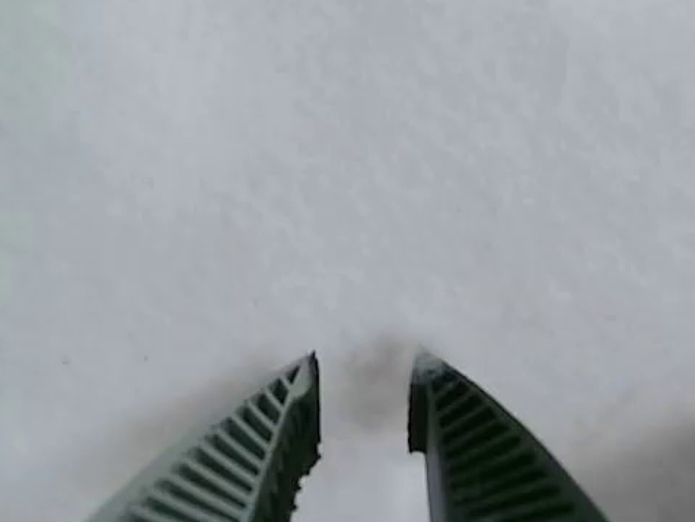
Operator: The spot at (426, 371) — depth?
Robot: 4.9 inches.
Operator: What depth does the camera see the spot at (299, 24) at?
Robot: 5.0 inches.
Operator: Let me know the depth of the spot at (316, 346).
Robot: 5.3 inches.
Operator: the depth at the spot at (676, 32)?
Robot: 4.9 inches.
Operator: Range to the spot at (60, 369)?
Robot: 5.4 inches.
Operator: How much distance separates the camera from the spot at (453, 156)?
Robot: 5.1 inches.
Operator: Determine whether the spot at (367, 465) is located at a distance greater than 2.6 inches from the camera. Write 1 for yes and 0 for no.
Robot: 1
